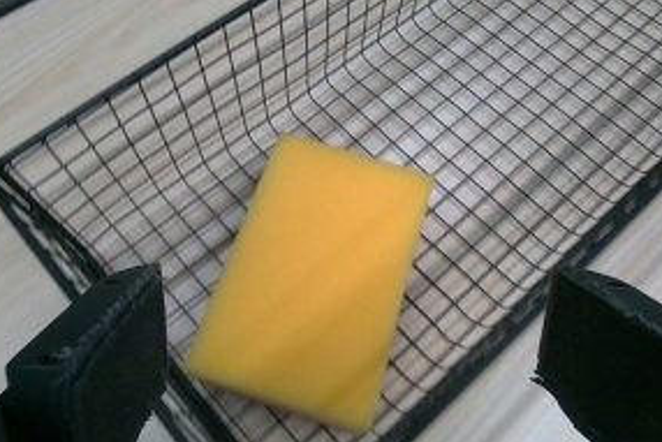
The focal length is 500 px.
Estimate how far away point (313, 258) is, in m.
0.194
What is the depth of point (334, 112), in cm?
25.9
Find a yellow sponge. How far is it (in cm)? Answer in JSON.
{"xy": [290, 348], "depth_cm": 18.0}
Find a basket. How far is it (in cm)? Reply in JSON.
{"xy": [549, 91], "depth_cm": 26.4}
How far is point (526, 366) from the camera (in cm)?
21.2
